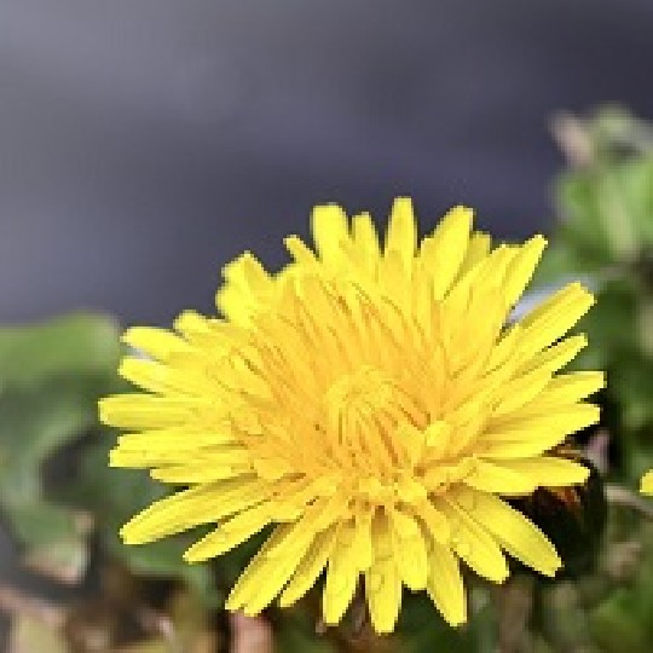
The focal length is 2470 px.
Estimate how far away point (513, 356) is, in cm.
19.1
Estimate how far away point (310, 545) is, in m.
0.19
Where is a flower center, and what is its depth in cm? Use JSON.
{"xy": [367, 421], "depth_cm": 19.1}
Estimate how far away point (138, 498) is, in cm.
26.6
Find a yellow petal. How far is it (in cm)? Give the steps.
Position in the image: (192, 509)
Edges: (120, 533), (263, 485)
Apparent span = sqrt((263 - 120)**2 + (533 - 485)**2) = 151 px
True span ~ 1.2 cm
Depth = focal length * true span / apparent span = 2470 * 1.2 / 151 = 19.6 cm
